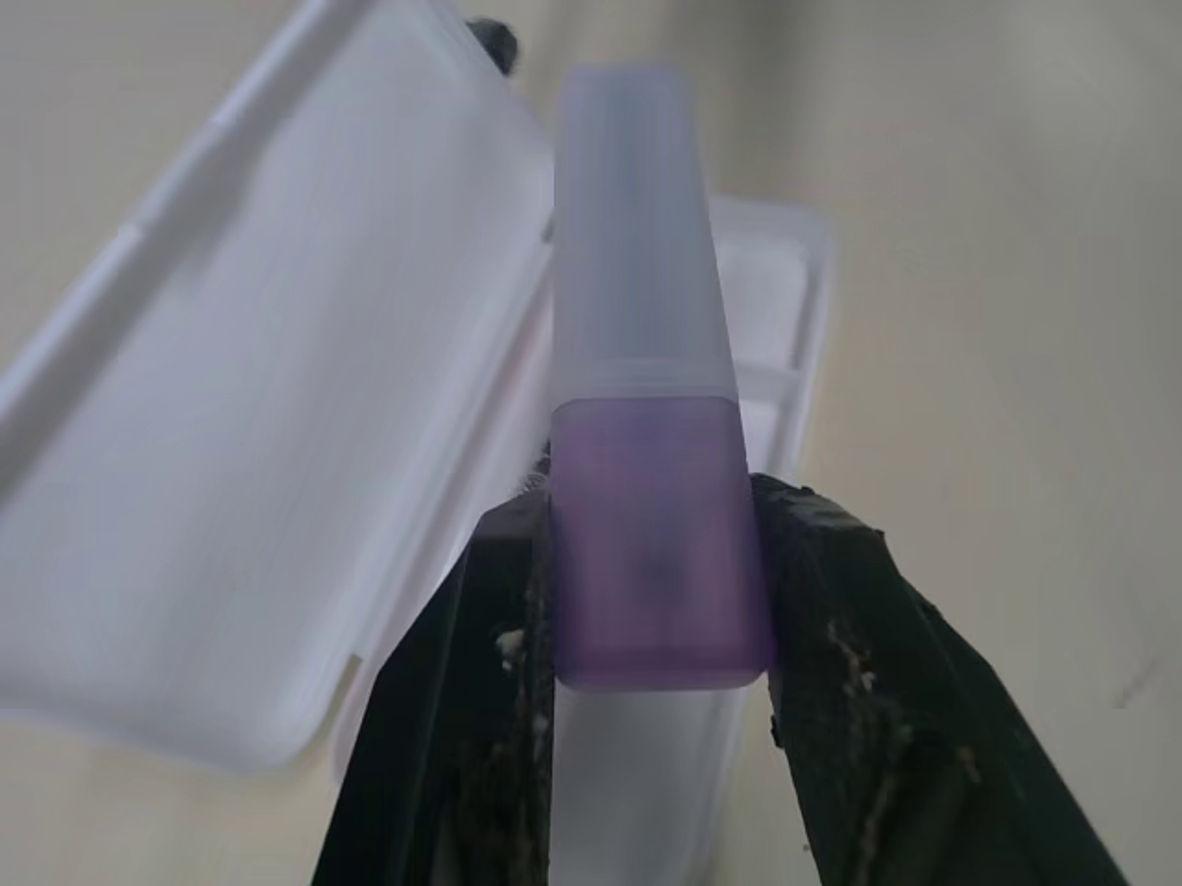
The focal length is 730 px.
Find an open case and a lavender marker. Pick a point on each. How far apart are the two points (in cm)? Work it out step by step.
Open case: pixel (261, 480), depth ≈ 15.8 cm
Lavender marker: pixel (649, 480), depth ≈ 9.6 cm
Offset across the image ≈ 8.0 cm
Depth offset = 15.8 - 9.6 = 6.2 cm
Total distance = √(offset across the image² + depth offset²) = √(8.0² + 6.2²) = 10.1 cm
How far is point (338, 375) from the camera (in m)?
0.172
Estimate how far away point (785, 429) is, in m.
0.199
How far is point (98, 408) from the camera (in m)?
0.132
